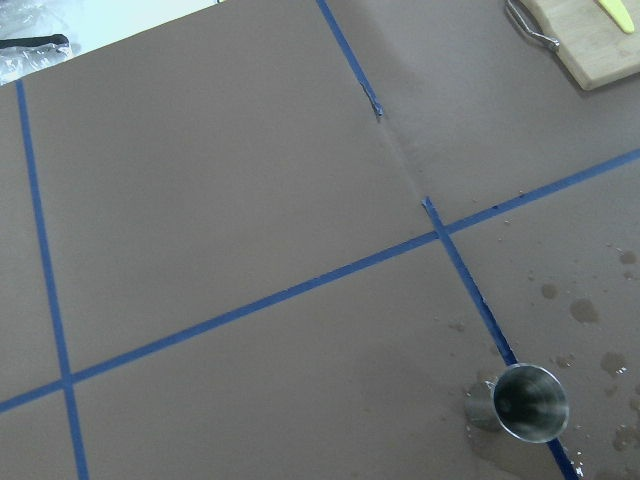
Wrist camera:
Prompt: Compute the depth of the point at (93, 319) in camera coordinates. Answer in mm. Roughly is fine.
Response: 478 millimeters.

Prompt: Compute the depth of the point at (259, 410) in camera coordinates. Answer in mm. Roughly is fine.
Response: 429 millimeters.

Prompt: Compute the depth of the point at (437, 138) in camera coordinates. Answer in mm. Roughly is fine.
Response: 505 millimeters.

